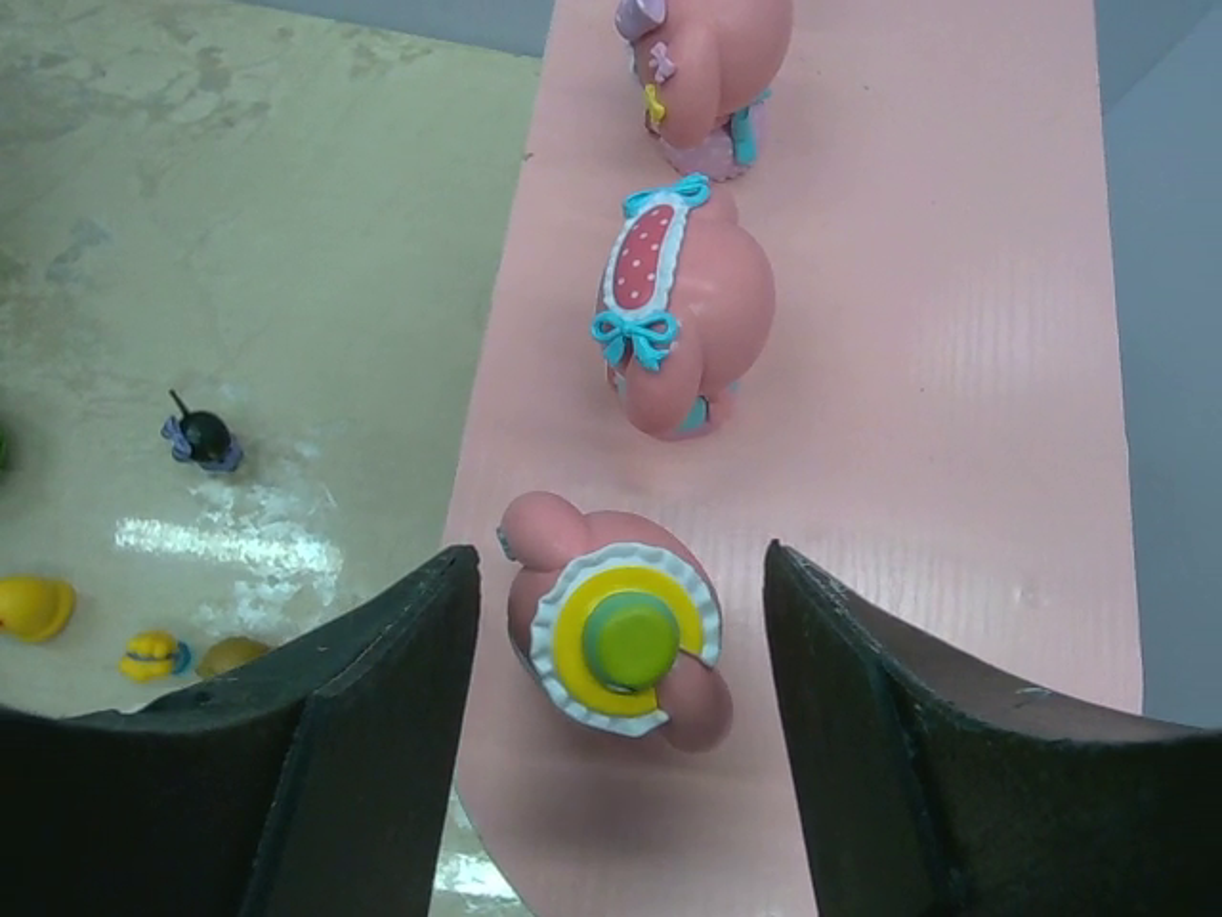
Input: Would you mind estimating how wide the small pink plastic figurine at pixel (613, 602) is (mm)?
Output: 39 millimetres.
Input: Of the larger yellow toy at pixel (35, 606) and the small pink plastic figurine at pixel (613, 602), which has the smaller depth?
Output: The small pink plastic figurine.
